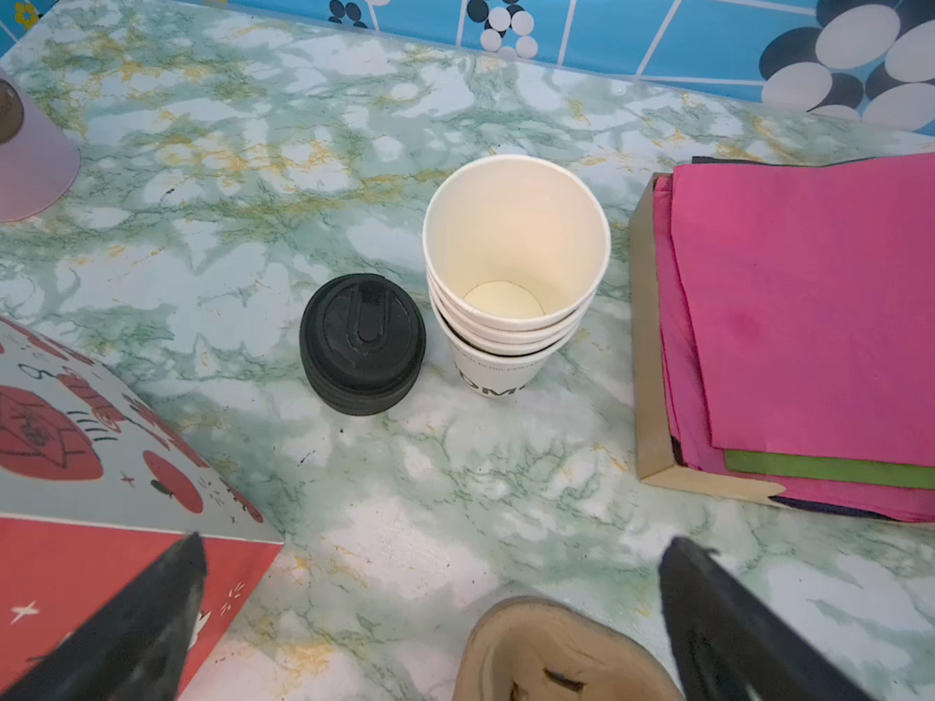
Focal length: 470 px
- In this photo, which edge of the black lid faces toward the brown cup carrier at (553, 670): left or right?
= right
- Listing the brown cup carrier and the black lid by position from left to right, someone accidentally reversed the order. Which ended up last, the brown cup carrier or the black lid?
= the black lid
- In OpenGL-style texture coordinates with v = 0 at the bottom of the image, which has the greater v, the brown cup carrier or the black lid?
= the black lid
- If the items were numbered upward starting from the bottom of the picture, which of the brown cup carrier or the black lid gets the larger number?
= the black lid
